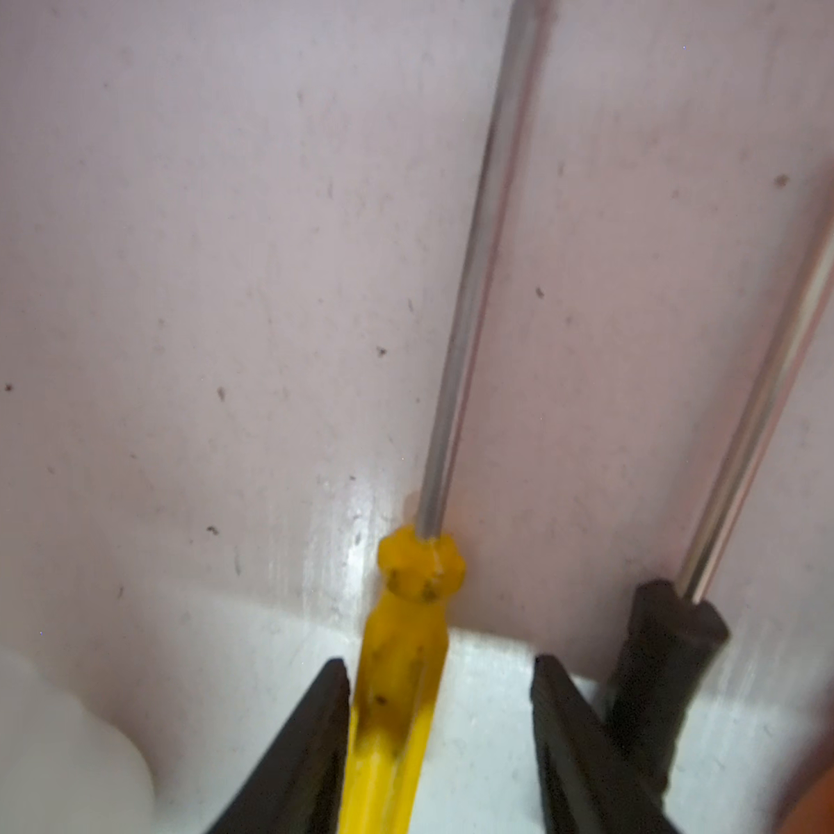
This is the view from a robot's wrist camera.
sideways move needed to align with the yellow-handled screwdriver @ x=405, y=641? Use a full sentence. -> Seen from the wrist camera, the yellow-handled screwdriver @ x=405, y=641 is offset from the fingertips by 1 centimetre to the left.
